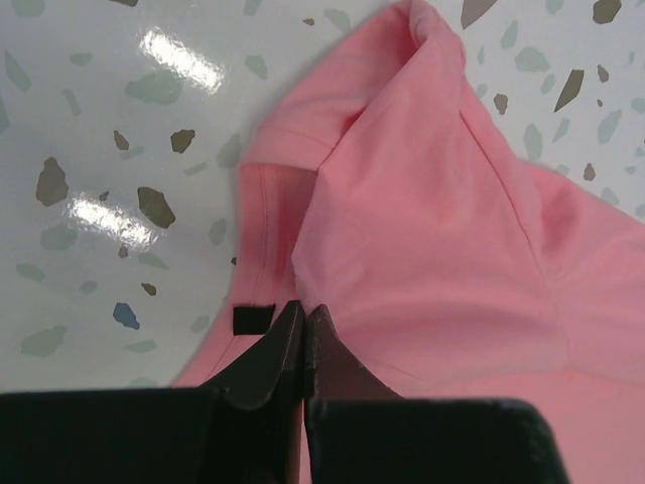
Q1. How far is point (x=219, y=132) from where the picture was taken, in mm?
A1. 180 millimeters

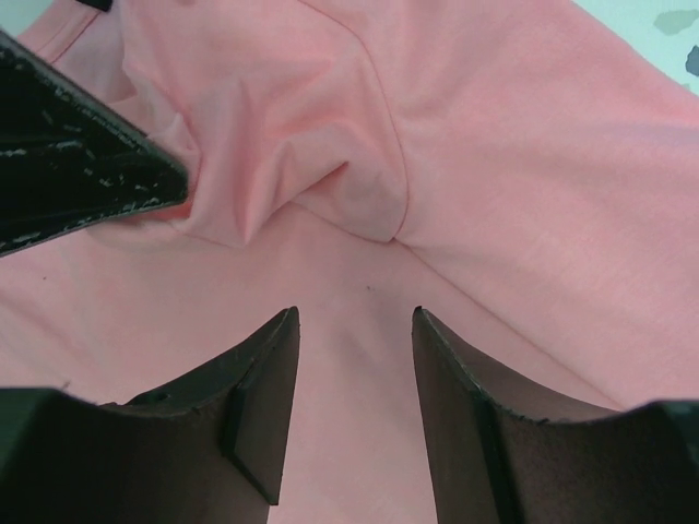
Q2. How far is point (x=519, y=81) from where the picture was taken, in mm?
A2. 178 millimeters

